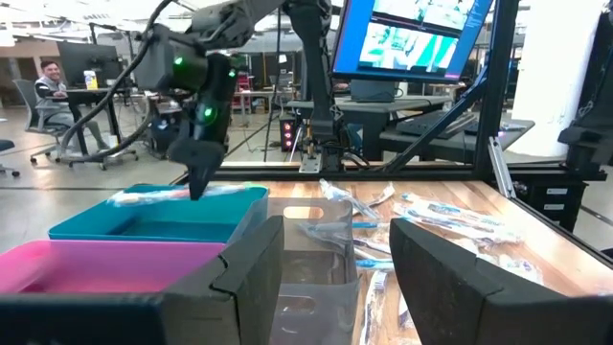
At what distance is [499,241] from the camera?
46.5cm

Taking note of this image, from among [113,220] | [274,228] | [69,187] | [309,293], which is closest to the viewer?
[274,228]

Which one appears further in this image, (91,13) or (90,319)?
(91,13)

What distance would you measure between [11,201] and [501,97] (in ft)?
10.852

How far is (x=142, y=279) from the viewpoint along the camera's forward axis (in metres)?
0.360

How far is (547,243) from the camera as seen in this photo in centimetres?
46.0

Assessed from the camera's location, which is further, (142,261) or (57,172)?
(57,172)

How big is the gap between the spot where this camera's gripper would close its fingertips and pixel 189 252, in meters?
0.286

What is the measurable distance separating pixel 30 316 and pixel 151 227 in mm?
577

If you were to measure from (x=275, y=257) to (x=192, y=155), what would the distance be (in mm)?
327

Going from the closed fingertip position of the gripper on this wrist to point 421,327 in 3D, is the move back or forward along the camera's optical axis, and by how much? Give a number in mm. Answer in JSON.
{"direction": "back", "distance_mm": 27}

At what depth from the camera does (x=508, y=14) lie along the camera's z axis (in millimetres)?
629

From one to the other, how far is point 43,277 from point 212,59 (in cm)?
32.9

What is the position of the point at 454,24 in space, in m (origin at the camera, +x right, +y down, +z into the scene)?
(0.388, -0.403, 0.821)

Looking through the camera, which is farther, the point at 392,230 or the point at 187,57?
the point at 187,57

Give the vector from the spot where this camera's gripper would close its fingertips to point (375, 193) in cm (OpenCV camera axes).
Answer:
(13.3, 1.9, 55.8)

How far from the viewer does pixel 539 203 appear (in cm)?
78.1

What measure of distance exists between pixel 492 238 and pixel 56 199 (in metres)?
3.005

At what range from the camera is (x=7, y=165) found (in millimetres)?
3172

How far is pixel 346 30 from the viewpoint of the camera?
0.731 meters

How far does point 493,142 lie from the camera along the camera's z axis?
0.707 metres

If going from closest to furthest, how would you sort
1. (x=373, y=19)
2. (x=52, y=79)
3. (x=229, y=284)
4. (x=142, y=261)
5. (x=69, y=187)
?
1. (x=229, y=284)
2. (x=142, y=261)
3. (x=373, y=19)
4. (x=69, y=187)
5. (x=52, y=79)

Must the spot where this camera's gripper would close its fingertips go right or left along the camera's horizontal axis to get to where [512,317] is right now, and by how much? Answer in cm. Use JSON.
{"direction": "right", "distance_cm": 2.4}

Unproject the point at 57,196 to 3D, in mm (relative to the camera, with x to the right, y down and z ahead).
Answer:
(-2031, 174, 2478)

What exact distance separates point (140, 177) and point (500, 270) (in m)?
3.158

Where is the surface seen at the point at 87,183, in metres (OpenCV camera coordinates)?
(-1.953, 0.071, 2.707)

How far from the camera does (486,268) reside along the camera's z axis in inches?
2.69
